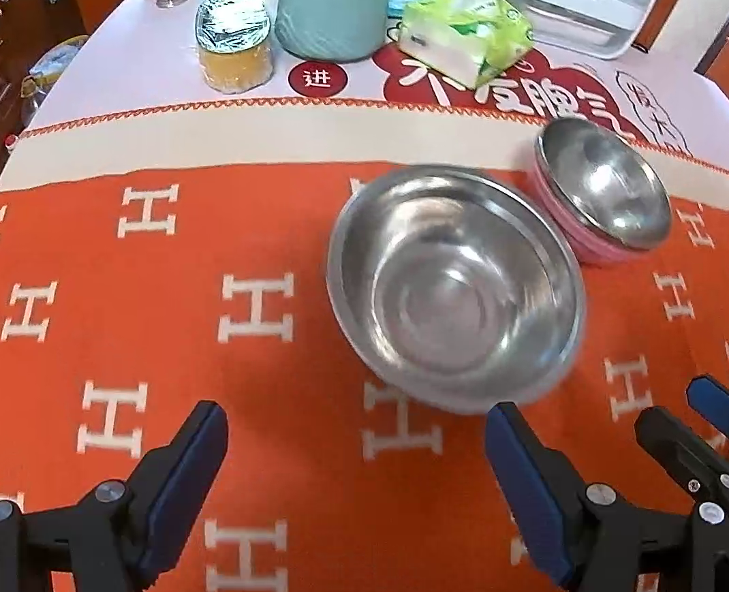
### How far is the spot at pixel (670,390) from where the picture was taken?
0.260 m.

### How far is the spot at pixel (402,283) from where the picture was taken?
0.261 m.

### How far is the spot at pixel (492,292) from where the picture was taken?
0.273 m.

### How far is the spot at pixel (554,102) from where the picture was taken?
0.394 m.

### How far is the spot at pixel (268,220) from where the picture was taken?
0.279 m.

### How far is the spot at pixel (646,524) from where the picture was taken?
0.065 m.

